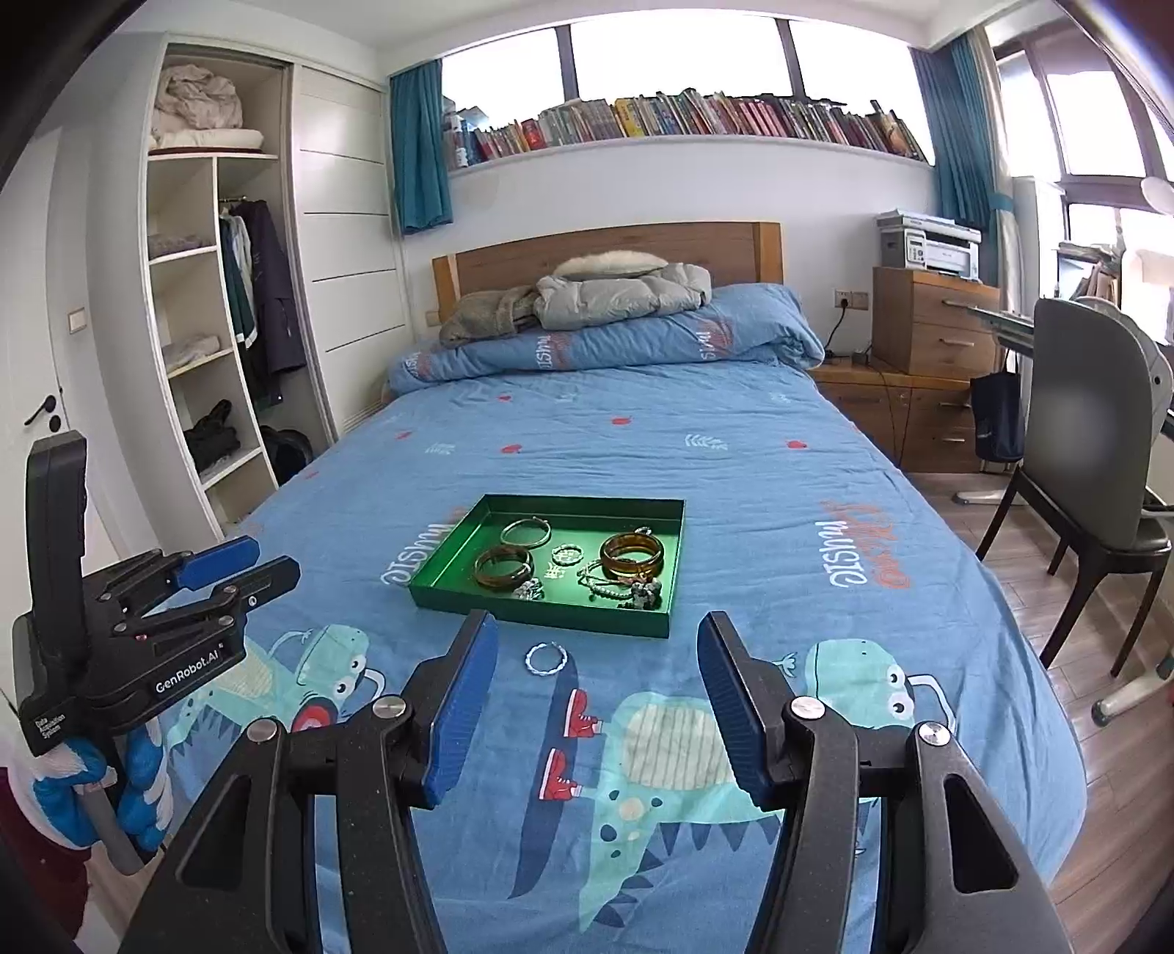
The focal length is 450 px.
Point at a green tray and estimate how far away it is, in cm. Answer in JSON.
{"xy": [569, 528], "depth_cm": 62.4}
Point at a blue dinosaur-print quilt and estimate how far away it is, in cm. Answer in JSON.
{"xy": [596, 823], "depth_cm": 27.7}
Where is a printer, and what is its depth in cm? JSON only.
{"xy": [915, 240], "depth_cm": 124.7}
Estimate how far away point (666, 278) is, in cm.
146.9
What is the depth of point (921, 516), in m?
0.562
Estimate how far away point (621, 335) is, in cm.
144.8
